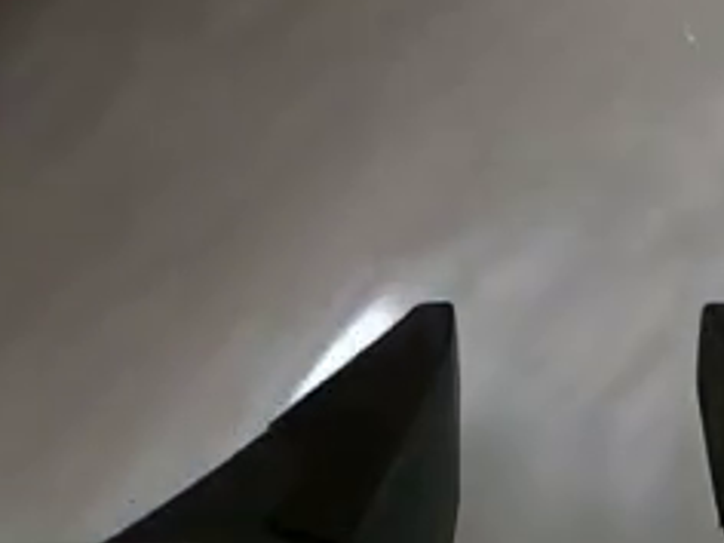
The distance from the camera to the spot at pixel column 556, row 443 is 155 millimeters.
The additional distance from the camera to the spot at pixel column 127, row 317, beyond the spot at pixel column 710, row 388, is 68 millimeters.
The spot at pixel column 443, row 29 lies at roughly 174 millimeters from the camera.
The z-distance from the camera to the spot at pixel column 99, row 115 is 175 millimeters.
The spot at pixel column 627, row 406 appears at a camera distance of 155 millimeters.
Along the camera's viewing axis, the spot at pixel column 467, row 237 is 164 millimeters out.
